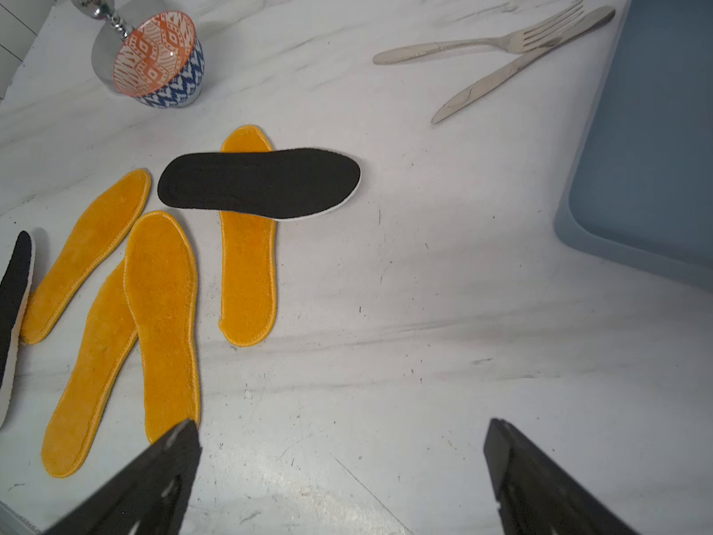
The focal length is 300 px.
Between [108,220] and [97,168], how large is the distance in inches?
3.74

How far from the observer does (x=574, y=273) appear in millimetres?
246

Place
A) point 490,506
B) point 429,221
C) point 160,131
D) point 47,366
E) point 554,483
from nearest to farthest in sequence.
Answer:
point 554,483 → point 490,506 → point 429,221 → point 47,366 → point 160,131

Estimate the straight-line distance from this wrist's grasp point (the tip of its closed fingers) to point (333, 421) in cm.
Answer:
17.5

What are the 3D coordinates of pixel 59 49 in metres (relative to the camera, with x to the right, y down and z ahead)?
(-0.528, -0.360, 0.506)

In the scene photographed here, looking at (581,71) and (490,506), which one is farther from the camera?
(581,71)

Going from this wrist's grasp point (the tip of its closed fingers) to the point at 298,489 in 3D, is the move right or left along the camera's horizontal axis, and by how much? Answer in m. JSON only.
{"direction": "left", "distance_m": 0.045}

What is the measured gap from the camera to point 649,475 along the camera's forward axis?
0.675ft

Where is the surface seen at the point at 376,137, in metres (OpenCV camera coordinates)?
(0.021, -0.128, 0.319)

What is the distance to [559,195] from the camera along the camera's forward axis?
10.39 inches

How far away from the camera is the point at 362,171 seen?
0.312m

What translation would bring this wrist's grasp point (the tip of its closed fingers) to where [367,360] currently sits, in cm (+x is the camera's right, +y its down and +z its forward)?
(1.3, 2.5, 16.6)

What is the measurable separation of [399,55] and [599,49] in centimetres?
18.8

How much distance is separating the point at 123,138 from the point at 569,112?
0.537m

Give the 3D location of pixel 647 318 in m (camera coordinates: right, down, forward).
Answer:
(0.212, 0.035, 0.228)

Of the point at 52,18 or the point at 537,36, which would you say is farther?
the point at 52,18

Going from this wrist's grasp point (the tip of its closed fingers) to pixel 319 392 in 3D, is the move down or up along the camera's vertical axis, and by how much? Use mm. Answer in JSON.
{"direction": "down", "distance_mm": 52}

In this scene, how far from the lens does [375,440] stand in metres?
0.244

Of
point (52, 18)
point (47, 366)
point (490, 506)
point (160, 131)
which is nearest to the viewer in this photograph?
point (490, 506)

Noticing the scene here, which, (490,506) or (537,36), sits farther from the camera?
(537,36)

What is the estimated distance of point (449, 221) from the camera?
278 mm

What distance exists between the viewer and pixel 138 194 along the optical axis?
36.5 centimetres

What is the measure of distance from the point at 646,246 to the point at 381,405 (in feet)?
0.776

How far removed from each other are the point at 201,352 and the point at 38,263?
294mm

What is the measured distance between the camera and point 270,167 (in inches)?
12.57

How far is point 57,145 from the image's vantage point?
1.428ft

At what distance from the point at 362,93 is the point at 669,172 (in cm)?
28.0
